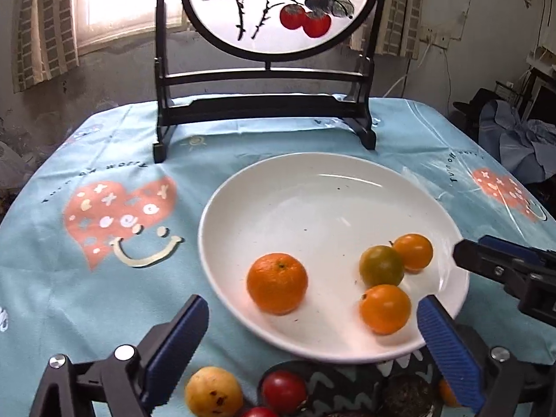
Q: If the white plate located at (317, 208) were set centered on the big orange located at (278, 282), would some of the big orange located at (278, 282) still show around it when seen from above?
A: no
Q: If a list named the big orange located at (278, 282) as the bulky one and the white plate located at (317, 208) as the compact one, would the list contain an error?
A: yes
